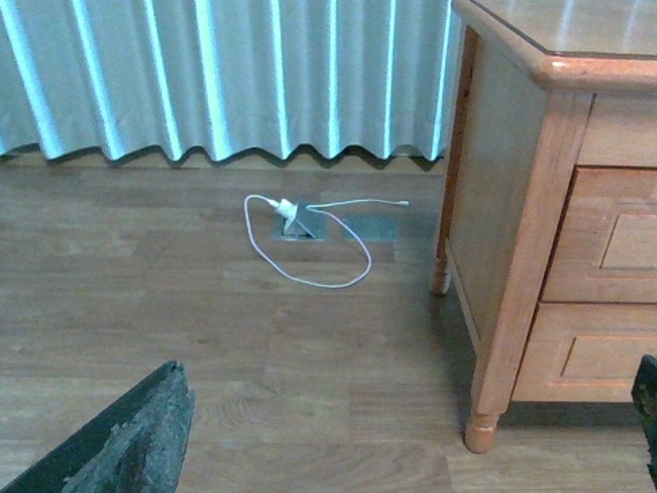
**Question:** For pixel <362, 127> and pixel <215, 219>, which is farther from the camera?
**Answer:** Between pixel <362, 127> and pixel <215, 219>, the object deeper in the scene is pixel <362, 127>.

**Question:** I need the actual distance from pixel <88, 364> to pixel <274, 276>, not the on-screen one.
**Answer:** Between pixel <88, 364> and pixel <274, 276>, the distance is 0.36m.

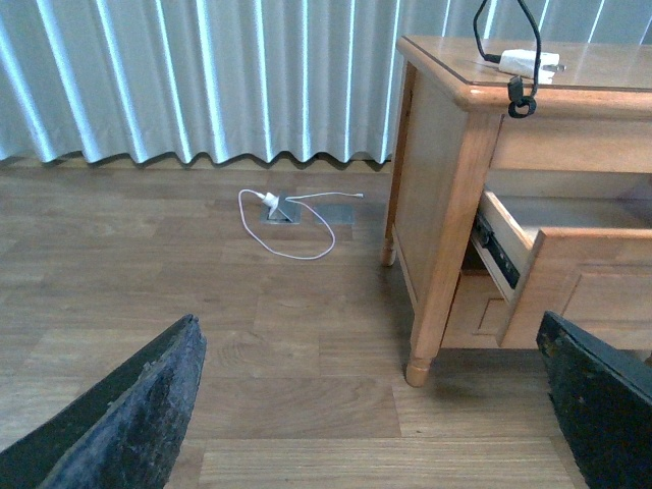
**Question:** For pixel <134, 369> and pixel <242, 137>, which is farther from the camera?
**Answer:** Between pixel <134, 369> and pixel <242, 137>, the object deeper in the scene is pixel <242, 137>.

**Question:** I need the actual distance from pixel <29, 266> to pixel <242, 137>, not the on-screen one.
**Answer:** Between pixel <29, 266> and pixel <242, 137>, the distance is 0.76m.

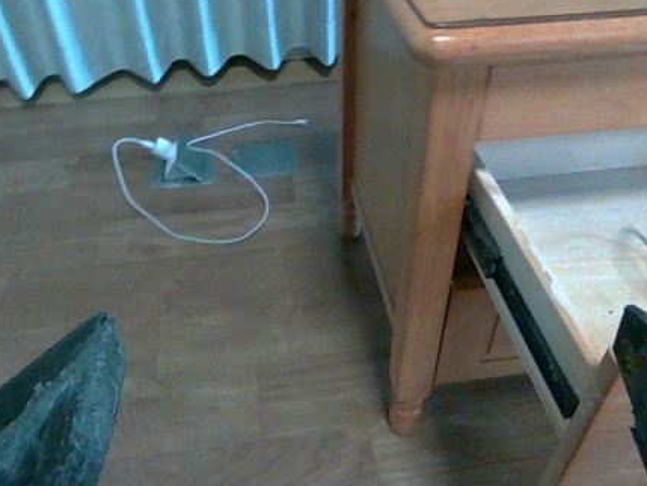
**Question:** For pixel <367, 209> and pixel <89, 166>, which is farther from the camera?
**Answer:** Between pixel <367, 209> and pixel <89, 166>, the object deeper in the scene is pixel <89, 166>.

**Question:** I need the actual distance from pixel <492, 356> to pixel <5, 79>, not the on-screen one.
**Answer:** Between pixel <492, 356> and pixel <5, 79>, the distance is 1.21m.

